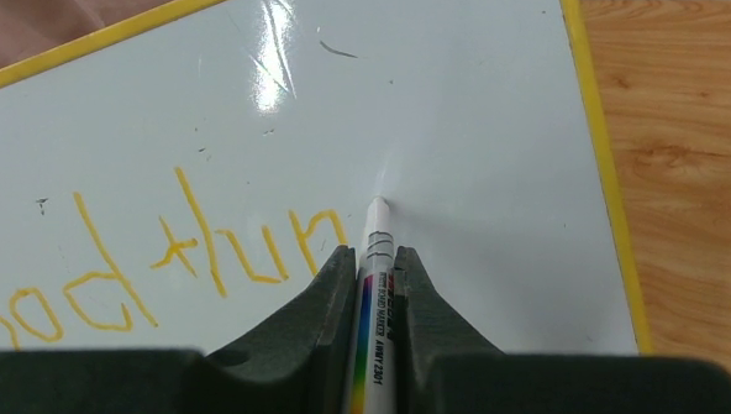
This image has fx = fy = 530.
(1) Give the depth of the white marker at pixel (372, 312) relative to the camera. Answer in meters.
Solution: 0.111 m
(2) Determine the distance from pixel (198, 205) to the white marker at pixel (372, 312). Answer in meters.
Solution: 0.122 m
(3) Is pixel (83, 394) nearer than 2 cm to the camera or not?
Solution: no
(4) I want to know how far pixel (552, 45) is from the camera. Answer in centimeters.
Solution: 17.6 cm
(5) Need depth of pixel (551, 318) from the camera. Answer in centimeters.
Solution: 21.6 cm
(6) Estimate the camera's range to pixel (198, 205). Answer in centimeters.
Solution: 21.1 cm
